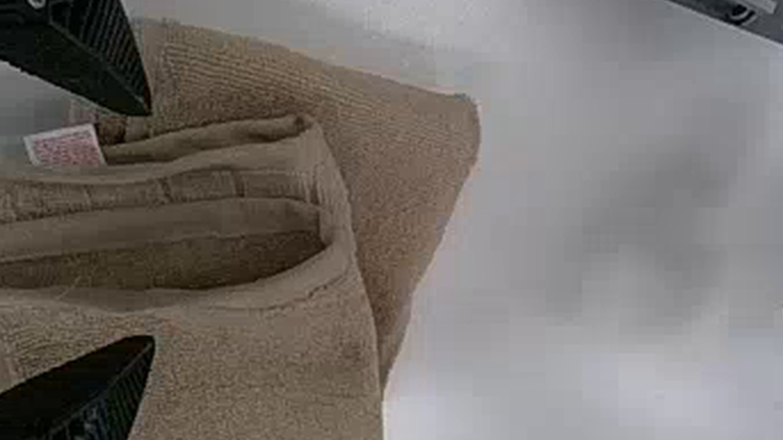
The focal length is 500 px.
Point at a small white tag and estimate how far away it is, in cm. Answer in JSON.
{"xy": [65, 147], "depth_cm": 19.5}
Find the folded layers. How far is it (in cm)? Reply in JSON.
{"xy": [229, 235], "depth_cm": 22.1}
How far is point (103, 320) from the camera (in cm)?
21.0
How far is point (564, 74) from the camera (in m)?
0.294
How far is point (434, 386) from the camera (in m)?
0.323
